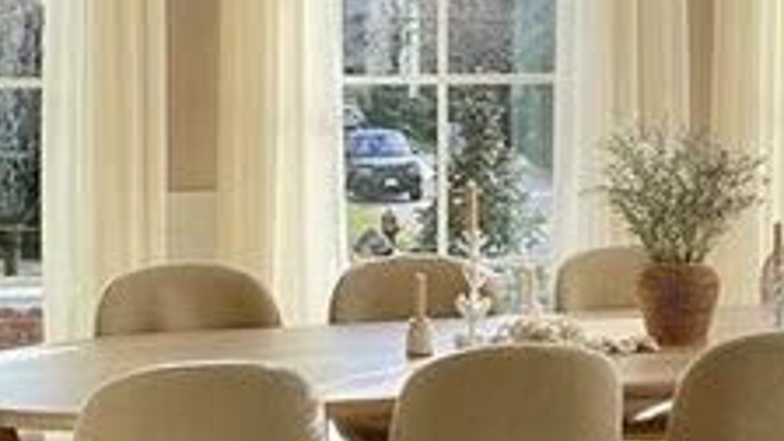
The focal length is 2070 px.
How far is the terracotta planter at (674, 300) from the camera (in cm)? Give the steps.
Edge pixels: (679, 261), (679, 351)
Real size ≈ 22.1 cm
Apparent size = 351 − 261 = 90 px
Depth = focal length × real size ÷ apparent size = 2070 × 22.1 ÷ 90 = 508.3 cm
